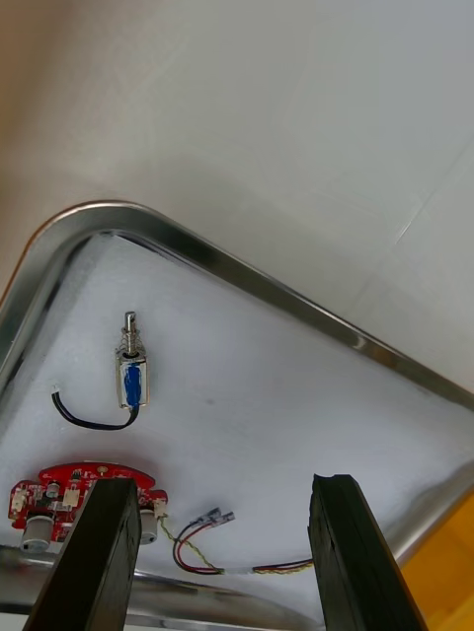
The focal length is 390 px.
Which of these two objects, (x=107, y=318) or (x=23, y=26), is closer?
(x=23, y=26)

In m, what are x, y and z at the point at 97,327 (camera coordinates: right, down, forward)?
(-0.068, 0.011, 0.201)

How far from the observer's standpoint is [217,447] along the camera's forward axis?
25.4cm

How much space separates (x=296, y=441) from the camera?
268 mm

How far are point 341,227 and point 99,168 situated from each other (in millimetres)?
129

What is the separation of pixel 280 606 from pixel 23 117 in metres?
0.404

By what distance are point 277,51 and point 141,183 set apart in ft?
0.281

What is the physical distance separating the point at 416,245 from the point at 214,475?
7.78 inches

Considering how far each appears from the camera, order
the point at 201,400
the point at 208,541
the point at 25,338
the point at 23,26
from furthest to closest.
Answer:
the point at 208,541 → the point at 201,400 → the point at 25,338 → the point at 23,26

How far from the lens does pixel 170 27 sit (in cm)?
16.0

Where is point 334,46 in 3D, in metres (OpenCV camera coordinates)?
(0.049, -0.120, 0.178)

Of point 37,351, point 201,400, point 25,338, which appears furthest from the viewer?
point 201,400

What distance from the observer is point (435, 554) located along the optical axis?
34.0cm

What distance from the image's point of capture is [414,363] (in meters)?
0.232

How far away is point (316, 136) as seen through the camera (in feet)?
0.630

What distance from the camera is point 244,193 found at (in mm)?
195

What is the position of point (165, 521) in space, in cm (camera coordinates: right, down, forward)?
(-4.4, 15.1, 27.0)

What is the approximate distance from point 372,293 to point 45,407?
0.661 feet

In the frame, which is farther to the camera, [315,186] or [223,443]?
[223,443]

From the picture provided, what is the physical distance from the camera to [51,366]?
0.204 metres

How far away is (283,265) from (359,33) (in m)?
0.115

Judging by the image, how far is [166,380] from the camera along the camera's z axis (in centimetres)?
22.5

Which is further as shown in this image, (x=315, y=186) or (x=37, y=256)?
(x=315, y=186)
